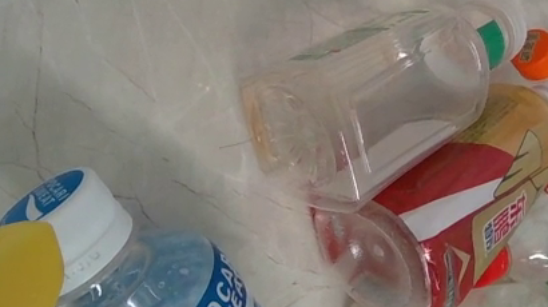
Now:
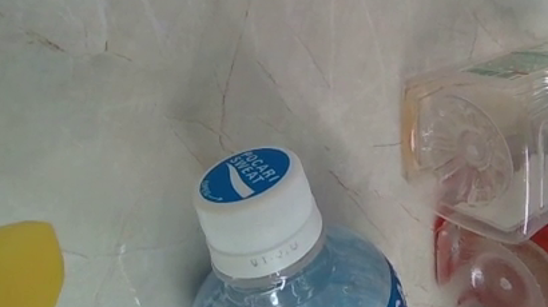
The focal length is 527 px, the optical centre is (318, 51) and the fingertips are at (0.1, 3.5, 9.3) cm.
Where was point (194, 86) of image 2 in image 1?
out of view
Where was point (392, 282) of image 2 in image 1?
[215, 267]
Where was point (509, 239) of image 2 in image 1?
[354, 208]
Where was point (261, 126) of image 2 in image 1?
[83, 152]
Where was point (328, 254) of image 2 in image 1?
[143, 256]
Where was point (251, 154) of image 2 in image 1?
[53, 180]
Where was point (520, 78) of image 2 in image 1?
[332, 56]
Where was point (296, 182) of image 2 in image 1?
[89, 195]
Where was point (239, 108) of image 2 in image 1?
[54, 140]
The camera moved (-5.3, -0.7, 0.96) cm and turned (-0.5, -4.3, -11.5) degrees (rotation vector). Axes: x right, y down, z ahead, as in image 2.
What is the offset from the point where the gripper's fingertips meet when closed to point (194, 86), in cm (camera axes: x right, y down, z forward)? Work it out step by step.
In image 1: out of view, so can't triangulate
Depth: about 15.9 cm
Right of the camera = (x - centre x) * depth / focal length = (194 - 318) * 15.9 / 527 = -3.7 cm
Down from the camera = (y - centre y) * depth / focal length = (86 - 51) * 15.9 / 527 = 1.1 cm
Offset = (right, down, depth) - fingertips = (-3.7, 1.1, 15.9) - (0.1, 3.5, 9.3) = (-3.8, -2.4, 6.6) cm
If I closed now, would that point be between the fingertips? no
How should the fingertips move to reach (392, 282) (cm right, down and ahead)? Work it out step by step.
In image 1: (215, 267)
Lens distortion: small
Without the rotation = (215, 267) rotated by (0.5, 4.3, 11.5) degrees = (216, 238)
Parallax in x = 216 - 392 = -176 px
Pixels from centre = 216 - 318 = -102 px
Depth = (focal length * move right - pixels from centre * move ahead) / parallax = (527 * (-5.3) - (-102) * 0.96) / (-176) = (-2793.1 - (-97.92)) / (-176) = -2695.18 / (-176) = 15.3 cm
Right of the camera = (x - centre x) * depth / focal length = (392 - 318) * 15.3 / 527 = 2.1 cm
Down from the camera = (y - centre y) * depth / focal length = (282 - 51) * 15.3 / 527 = 6.7 cm
Offset = (right, down, depth) - fingertips = (2.1, 6.7, 15.3) - (0.1, 3.5, 9.3) = (2.0, 3.2, 6.0) cm
If I closed now, would that point be between the fingertips? no
